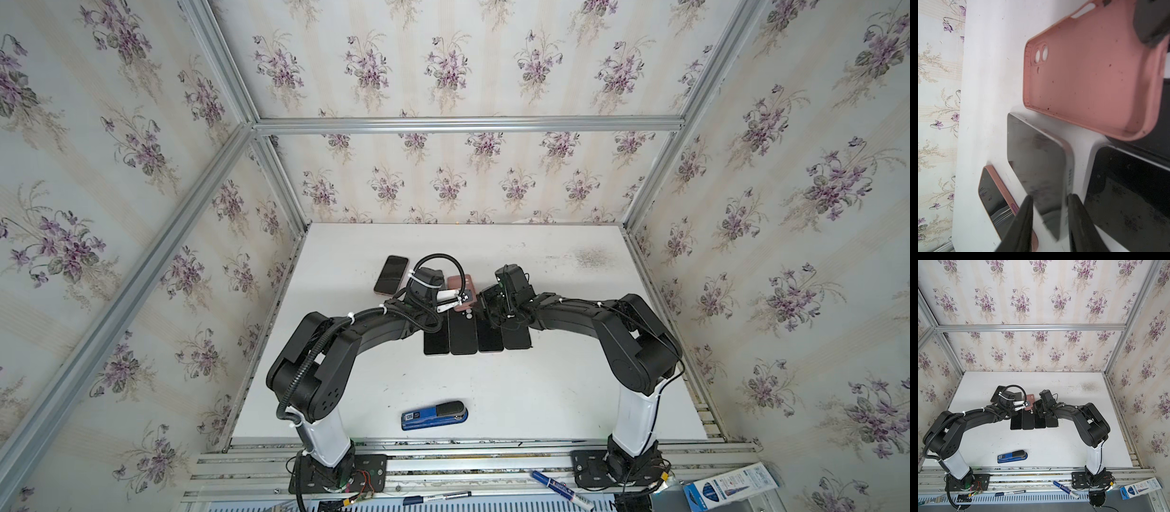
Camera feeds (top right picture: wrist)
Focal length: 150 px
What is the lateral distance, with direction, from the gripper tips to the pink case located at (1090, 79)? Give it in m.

Right by 0.027 metres

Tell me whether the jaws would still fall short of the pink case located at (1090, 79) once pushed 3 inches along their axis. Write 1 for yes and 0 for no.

0

